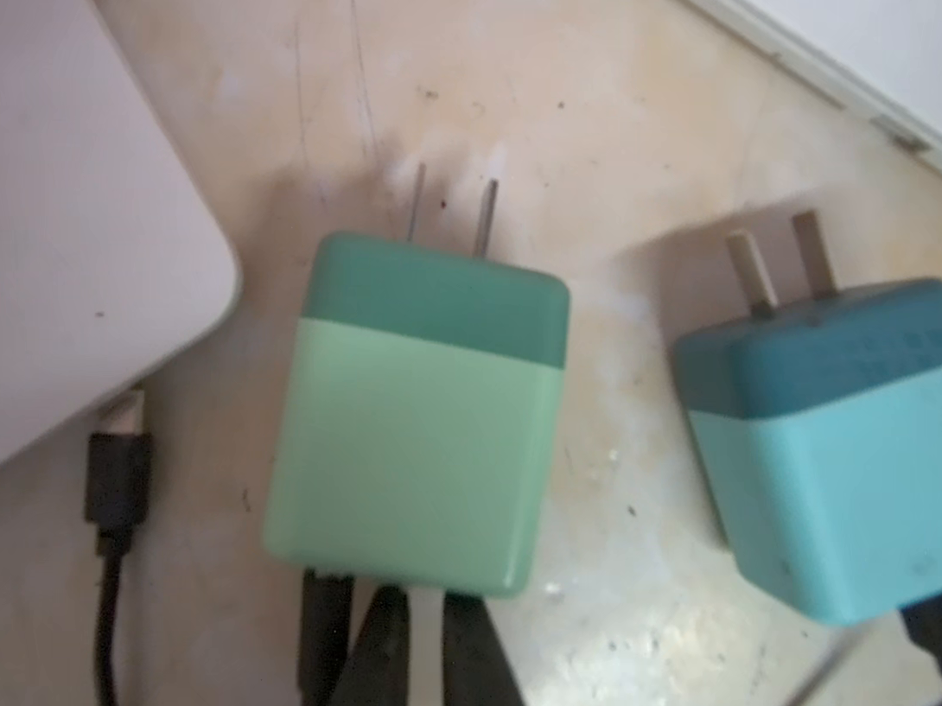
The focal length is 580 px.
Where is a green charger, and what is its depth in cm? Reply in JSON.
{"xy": [415, 452], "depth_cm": 8.3}
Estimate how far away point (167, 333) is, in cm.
9.6
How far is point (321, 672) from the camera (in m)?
0.09
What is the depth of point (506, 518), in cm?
8.4
